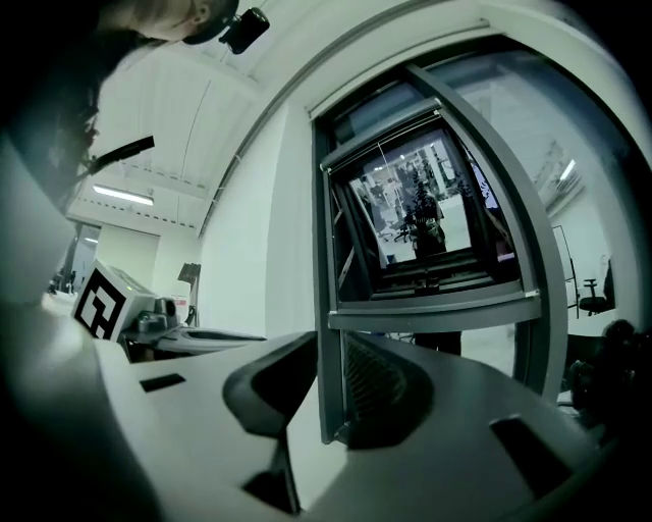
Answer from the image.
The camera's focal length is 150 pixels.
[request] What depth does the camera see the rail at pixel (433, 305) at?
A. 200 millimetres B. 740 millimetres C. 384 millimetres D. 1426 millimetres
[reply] C. 384 millimetres
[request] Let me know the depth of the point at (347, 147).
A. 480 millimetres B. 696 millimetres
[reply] B. 696 millimetres
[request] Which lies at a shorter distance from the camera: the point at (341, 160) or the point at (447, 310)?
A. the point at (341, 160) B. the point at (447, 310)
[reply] B. the point at (447, 310)
